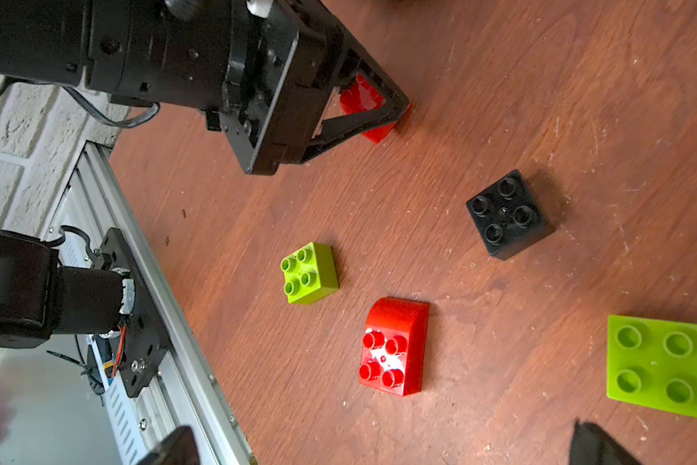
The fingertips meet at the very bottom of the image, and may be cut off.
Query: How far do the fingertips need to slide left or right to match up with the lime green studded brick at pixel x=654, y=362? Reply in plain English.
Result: Measured left/right from the fingertips, the lime green studded brick at pixel x=654, y=362 sits 0.102 m to the right.
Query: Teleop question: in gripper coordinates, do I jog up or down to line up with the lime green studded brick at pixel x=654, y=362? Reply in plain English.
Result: To aim directly at the lime green studded brick at pixel x=654, y=362, the end effector must shift, in its own frame, down.
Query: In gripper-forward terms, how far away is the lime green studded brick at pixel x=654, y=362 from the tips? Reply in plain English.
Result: Only counting the approach direction, the lime green studded brick at pixel x=654, y=362 is forward of the fingertip plane by 0.053 m.
